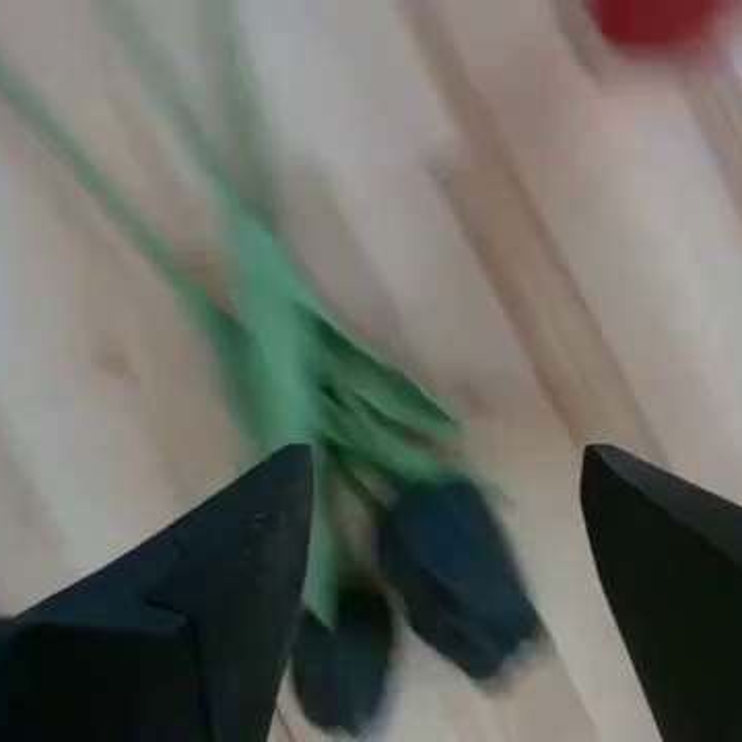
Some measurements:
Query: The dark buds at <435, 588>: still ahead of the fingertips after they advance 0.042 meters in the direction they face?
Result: Yes.
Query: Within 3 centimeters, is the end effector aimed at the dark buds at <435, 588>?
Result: No.
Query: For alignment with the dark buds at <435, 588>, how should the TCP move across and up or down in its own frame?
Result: Left 0.001 meters, then down 0.072 meters.
